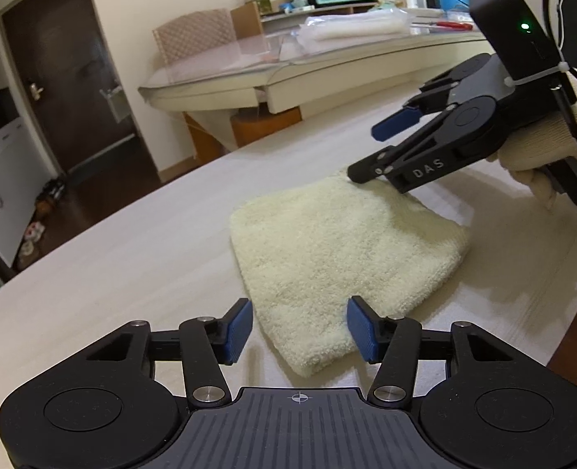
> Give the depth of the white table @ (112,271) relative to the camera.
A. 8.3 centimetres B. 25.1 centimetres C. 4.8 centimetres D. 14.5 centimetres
B
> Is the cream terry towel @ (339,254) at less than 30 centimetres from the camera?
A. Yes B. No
A
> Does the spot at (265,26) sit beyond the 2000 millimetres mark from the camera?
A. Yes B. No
B
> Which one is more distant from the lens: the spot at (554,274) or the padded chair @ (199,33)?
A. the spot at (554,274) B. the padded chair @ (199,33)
B
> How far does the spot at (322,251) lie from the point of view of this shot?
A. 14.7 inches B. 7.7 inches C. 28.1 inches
B
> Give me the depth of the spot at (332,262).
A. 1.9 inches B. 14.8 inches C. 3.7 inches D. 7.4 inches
D
